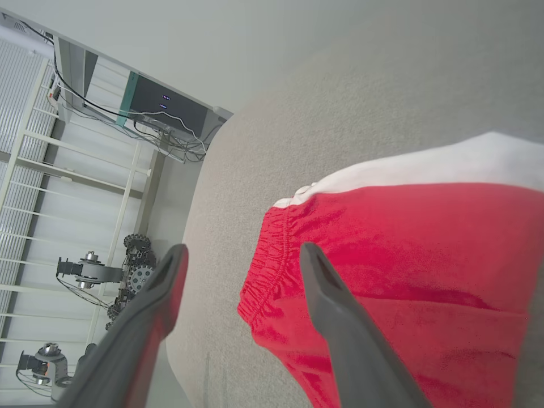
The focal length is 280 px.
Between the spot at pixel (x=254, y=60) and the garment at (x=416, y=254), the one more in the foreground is the garment at (x=416, y=254).
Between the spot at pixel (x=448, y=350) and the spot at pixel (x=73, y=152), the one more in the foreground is the spot at pixel (x=448, y=350).
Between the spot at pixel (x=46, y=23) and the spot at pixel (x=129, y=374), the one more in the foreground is the spot at pixel (x=129, y=374).
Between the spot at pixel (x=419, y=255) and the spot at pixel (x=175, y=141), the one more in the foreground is the spot at pixel (x=419, y=255).
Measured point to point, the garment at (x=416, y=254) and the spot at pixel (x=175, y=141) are 1.482 meters apart.
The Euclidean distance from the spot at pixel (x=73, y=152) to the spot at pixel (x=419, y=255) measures 1.979 meters.
